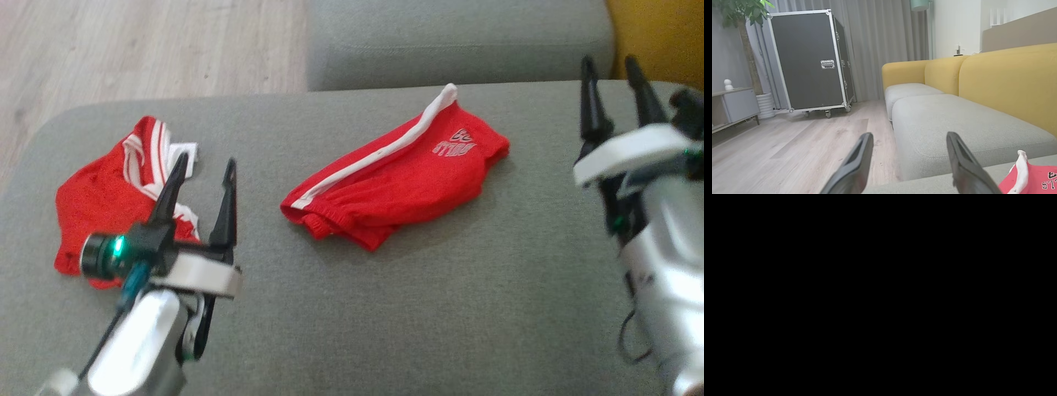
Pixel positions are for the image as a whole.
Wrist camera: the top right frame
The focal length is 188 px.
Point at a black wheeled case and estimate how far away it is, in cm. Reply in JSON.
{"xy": [809, 61], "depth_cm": 222.0}
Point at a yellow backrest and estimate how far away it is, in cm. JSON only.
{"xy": [1046, 91], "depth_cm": 76.3}
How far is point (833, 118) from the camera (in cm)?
242.0
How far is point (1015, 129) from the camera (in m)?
0.718
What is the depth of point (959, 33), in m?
2.163
